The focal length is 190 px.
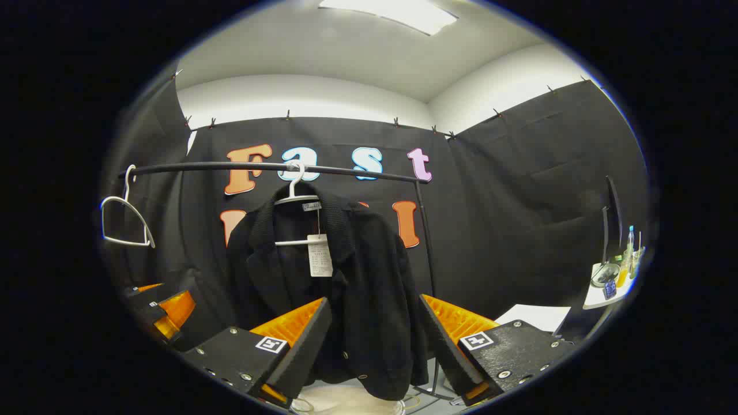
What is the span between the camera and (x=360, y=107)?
200.5 cm

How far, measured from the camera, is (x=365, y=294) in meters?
0.295

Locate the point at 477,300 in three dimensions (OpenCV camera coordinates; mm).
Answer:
(857, 809, 1138)

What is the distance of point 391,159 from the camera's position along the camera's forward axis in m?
1.218

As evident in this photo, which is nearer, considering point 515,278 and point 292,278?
point 292,278

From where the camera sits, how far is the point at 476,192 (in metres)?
1.293

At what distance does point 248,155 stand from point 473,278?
6.195 ft

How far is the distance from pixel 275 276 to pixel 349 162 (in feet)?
3.058

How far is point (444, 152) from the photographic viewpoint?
143.7 centimetres

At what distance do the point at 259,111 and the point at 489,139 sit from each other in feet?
6.873

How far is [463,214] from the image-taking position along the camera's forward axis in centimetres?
133.7

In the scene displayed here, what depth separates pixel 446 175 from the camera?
1382 mm

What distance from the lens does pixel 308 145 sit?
3.481 ft

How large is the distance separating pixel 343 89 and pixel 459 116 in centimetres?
163.0

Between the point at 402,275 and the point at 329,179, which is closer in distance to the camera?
the point at 402,275

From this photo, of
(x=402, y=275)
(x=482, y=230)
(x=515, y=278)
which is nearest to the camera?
(x=402, y=275)

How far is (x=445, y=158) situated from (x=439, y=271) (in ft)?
3.407

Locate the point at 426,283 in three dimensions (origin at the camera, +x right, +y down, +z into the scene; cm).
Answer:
(35.9, 52.4, 106.3)

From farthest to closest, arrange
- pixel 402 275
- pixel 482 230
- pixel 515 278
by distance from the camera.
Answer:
pixel 482 230, pixel 515 278, pixel 402 275

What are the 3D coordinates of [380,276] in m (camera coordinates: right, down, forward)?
(0.018, 0.128, 0.303)

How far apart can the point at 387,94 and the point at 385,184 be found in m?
2.105

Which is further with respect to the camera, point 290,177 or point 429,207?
point 429,207

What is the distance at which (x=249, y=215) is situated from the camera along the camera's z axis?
36.7cm
